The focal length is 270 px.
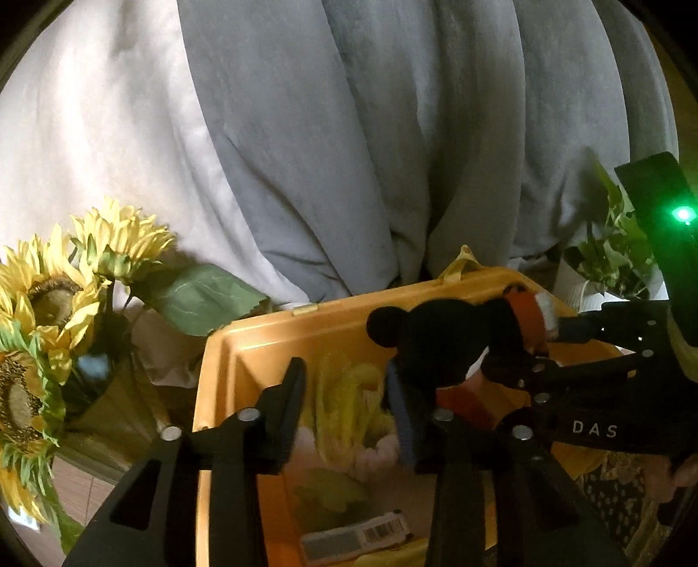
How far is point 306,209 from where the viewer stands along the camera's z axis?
240 mm

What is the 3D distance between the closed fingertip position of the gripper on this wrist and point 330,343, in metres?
0.081

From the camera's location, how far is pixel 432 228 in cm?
28.8

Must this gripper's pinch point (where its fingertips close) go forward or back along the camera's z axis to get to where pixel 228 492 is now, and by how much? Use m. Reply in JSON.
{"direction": "back", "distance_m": 0.084}

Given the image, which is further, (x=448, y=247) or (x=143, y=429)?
(x=448, y=247)

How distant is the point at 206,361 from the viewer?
16.2 centimetres

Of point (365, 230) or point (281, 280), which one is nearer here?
point (365, 230)

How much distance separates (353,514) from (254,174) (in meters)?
0.321

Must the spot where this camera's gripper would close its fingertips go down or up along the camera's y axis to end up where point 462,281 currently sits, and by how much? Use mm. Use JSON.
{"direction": "up", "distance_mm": 48}

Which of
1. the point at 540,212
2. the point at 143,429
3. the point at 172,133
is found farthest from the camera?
the point at 540,212

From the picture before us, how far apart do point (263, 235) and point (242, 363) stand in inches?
6.88

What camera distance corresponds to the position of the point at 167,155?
18.2cm

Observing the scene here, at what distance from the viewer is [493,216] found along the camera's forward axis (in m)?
0.238

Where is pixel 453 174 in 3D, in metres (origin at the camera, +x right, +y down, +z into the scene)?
(0.110, -0.124, 0.238)

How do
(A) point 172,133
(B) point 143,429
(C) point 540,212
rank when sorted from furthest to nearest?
(C) point 540,212 > (A) point 172,133 > (B) point 143,429

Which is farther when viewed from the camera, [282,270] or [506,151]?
[282,270]

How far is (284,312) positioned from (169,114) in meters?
0.237

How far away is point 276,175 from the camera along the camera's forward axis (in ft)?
0.733

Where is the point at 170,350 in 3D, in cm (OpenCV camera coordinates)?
(-21.6, 6.7, 27.4)

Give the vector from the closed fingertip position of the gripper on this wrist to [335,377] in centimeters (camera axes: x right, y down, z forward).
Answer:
(-0.8, 3.1, 8.0)

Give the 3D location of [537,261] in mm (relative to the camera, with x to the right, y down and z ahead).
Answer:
(331, -60, 375)

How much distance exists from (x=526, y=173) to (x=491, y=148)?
15.5 cm

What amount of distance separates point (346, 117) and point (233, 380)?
21.4 cm

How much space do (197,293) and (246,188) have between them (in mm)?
145

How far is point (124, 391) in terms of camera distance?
130 millimetres

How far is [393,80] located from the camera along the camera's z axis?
0.575 feet

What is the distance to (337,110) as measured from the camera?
0.565 feet
